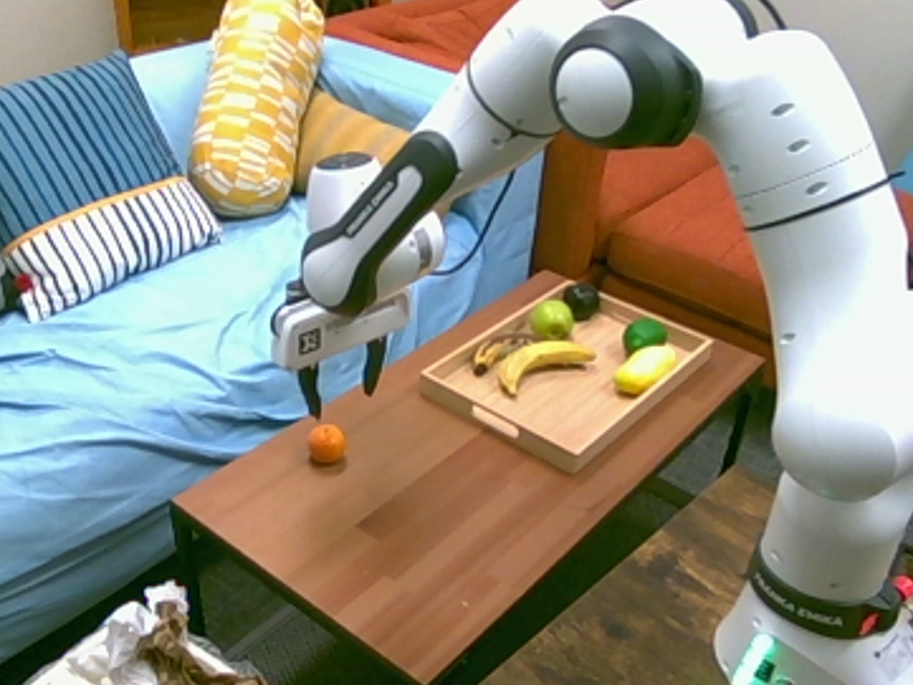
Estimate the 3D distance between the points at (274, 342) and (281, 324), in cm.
3.1
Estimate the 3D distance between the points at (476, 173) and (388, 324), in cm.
38.3
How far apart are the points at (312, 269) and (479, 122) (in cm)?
24.8
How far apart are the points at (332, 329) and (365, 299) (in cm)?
19.1
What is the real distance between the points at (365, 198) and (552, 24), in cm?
25.3
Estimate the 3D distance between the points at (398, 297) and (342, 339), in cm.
9.4
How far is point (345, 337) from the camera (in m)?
1.276
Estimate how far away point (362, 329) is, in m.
1.289
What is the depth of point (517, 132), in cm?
92.7
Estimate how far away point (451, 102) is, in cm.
94.8
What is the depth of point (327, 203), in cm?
115.0
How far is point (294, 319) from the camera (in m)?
1.212
